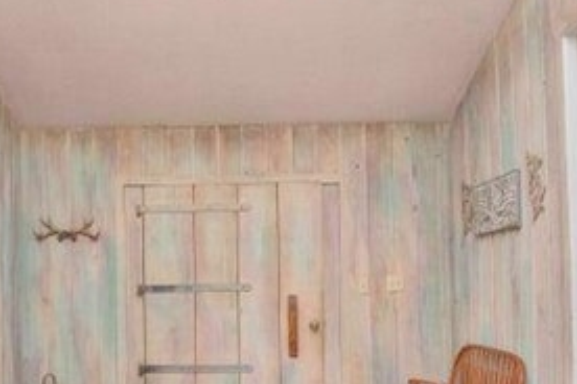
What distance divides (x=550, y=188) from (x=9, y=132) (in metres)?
3.10

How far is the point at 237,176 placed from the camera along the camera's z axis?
4.11 m

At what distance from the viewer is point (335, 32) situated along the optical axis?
349cm

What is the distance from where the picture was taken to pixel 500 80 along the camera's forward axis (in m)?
3.53

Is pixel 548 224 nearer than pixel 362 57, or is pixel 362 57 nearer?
pixel 548 224

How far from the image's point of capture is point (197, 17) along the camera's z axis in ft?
10.9

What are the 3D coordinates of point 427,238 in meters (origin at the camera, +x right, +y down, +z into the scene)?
(0.89, 0.33, 4.16)

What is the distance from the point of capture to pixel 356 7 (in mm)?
3324

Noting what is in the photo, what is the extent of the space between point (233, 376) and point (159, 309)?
25.3 inches

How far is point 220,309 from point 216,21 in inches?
68.1

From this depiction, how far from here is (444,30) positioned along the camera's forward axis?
3534 millimetres

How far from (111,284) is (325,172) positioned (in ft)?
5.15

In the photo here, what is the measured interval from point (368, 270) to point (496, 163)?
105 centimetres

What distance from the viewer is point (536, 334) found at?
9.91ft

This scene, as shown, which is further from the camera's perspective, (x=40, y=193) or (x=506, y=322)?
(x=40, y=193)

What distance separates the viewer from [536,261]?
9.93ft

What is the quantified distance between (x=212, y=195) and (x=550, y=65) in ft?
6.75

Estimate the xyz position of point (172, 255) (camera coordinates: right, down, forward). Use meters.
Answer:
(-0.76, 0.42, 3.99)

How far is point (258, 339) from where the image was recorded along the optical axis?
3.94 metres

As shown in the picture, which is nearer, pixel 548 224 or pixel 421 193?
pixel 548 224

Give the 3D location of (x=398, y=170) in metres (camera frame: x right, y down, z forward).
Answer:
(0.70, -0.12, 4.23)
